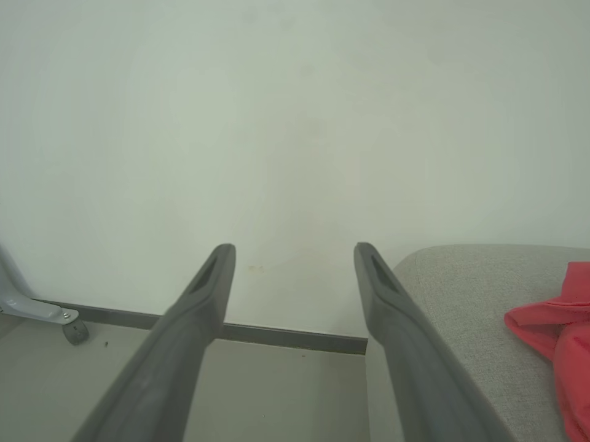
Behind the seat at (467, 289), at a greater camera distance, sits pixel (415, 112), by 10.3 cm.
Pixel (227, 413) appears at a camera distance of 53.9 cm.
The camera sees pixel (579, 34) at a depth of 34.7 cm.
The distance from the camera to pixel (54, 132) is 55.9 cm.
